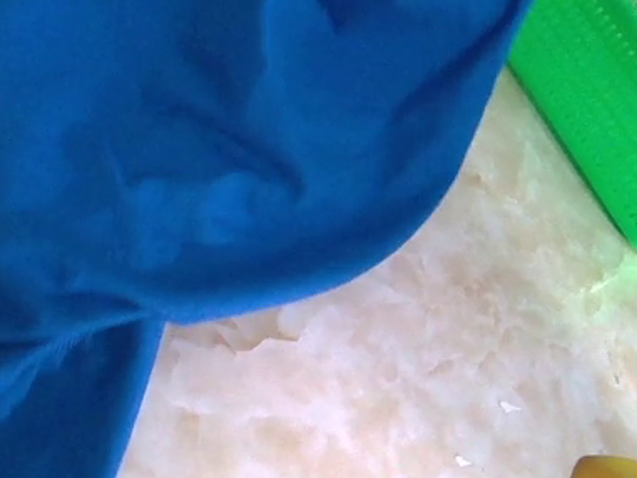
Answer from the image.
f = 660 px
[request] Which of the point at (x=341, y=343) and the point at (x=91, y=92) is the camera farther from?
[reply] point at (x=341, y=343)
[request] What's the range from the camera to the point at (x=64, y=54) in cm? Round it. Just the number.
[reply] 25
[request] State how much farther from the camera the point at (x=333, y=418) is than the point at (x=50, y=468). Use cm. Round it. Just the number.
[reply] 9
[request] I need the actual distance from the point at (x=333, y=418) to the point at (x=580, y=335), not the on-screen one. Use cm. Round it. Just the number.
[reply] 22
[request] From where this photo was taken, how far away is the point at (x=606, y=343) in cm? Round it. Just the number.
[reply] 45
